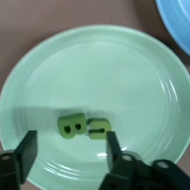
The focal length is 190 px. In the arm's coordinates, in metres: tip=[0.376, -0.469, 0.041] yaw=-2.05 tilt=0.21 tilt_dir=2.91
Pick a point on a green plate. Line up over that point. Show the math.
Green plate: pixel (47, 69)
Where the gripper would land: (71, 124)
Gap right in the picture ≈ -0.021 m
Gap up in the picture ≈ 0.060 m
Picture right, in the arm's axes = (cos(yaw), sin(yaw)) = (cos(-2.05), sin(-2.05)) = (-0.461, -0.887)
Picture up, in the arm's axes = (-sin(yaw), cos(yaw)) = (0.887, -0.461)
Move = gap right × picture right + gap up × picture up = -0.021 × (-0.461, -0.887) + 0.060 × (0.887, -0.461) = (0.063, -0.009) m
Target = tip + move = (0.376, -0.469) + (0.063, -0.009) = (0.439, -0.478) m
Distance to move = √(0.063² + (-0.009)²) = 0.064 m
Lined up to begin with (within 0.02 m)? 0.064 ≥ 0.02, so no
